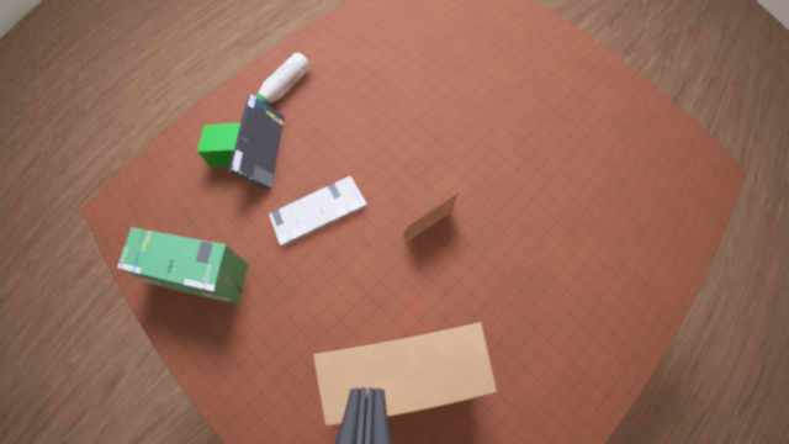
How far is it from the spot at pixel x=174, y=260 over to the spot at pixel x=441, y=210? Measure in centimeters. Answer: Approximately 38.3 centimetres
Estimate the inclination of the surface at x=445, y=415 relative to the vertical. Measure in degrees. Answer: Approximately 90 degrees
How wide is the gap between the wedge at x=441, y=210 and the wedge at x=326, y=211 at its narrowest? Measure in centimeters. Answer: Approximately 7.1 centimetres
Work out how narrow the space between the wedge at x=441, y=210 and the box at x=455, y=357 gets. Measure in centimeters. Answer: Approximately 15.2 centimetres
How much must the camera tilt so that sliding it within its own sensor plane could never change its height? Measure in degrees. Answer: Approximately 22 degrees
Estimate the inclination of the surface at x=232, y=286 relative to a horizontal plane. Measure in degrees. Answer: Approximately 90 degrees
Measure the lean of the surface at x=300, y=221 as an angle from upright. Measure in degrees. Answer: Approximately 79 degrees
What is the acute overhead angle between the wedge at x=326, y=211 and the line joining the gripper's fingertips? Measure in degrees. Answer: Approximately 27 degrees
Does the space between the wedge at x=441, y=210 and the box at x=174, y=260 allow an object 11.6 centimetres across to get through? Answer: Yes
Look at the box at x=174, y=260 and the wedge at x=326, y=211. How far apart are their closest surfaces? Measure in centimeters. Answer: Approximately 5.9 centimetres
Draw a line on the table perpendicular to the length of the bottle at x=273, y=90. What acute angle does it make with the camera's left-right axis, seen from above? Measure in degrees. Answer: Approximately 36 degrees
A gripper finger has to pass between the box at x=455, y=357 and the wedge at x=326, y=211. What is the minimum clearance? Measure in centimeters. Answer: Approximately 18.7 centimetres
